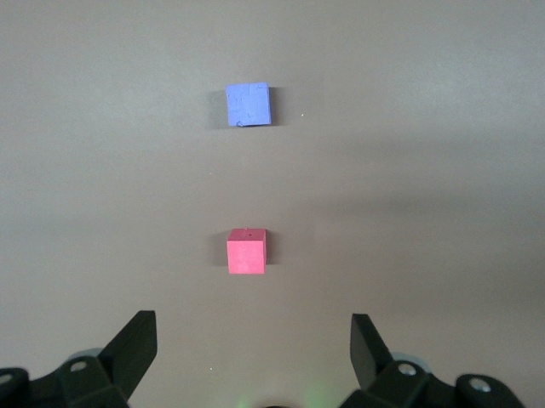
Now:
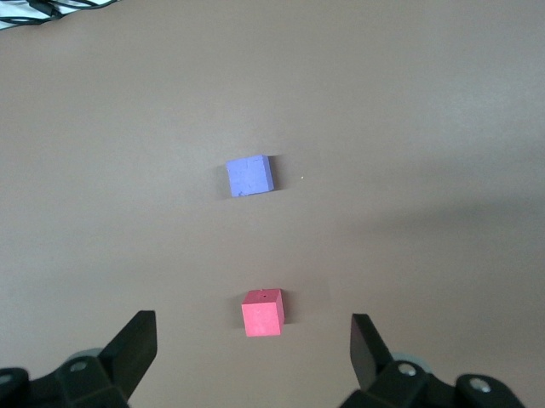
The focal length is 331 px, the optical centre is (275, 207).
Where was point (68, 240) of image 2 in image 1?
[30, 158]
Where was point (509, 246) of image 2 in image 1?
[490, 206]
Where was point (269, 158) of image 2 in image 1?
[270, 89]
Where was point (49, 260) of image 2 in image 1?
[6, 178]
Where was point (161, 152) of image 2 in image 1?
[148, 67]
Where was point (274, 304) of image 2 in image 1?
[261, 243]
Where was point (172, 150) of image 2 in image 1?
[161, 67]
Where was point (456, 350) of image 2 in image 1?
[424, 298]
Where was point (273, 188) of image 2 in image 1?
[271, 122]
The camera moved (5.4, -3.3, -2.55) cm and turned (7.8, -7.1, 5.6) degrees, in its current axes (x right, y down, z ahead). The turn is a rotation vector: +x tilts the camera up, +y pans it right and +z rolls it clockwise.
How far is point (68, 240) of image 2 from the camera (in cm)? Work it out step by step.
In image 1: (30, 158)
Lens distortion: small
Corrected for the turn = (30, 158) rotated by (-7.8, 7.1, -5.6) degrees = (88, 226)
Parallax in x = 88 − 68 = 20 px
Pixels from centre = 88 − 275 = -187 px
Depth = (focal length × move right − pixels from centre × move ahead) / parallax = (331 × 5.4 − (-187) × (-2.55)) / 20 = (1787.4 − 476.85) / 20 = 1310.55 / 20 = 65.5 cm
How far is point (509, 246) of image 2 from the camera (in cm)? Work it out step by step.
In image 1: (490, 206)
Lens distortion: small
Corrected for the turn = (490, 206) rotated by (-7.8, 7.1, -5.6) degrees = (556, 228)
Parallax in x = 556 − 509 = 47 px
Pixels from centre = 556 − 275 = 281 px
Depth = (focal length × move right − pixels from centre × move ahead) / parallax = (331 × 5.4 − 281 × (-2.55)) / 47 = (1787.4 − (-716.55)) / 47 = 2503.95 / 47 = 53.3 cm
